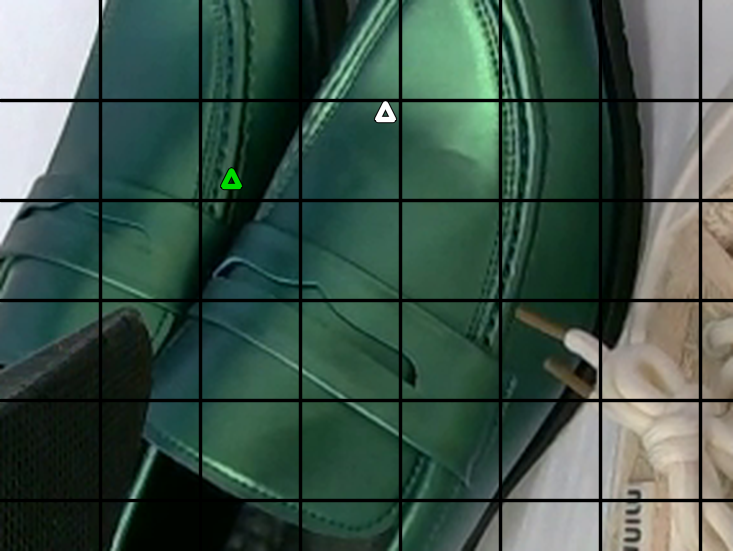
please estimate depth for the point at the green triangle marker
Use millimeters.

It's about 295mm away.

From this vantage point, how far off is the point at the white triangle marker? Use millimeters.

Close to 264mm.

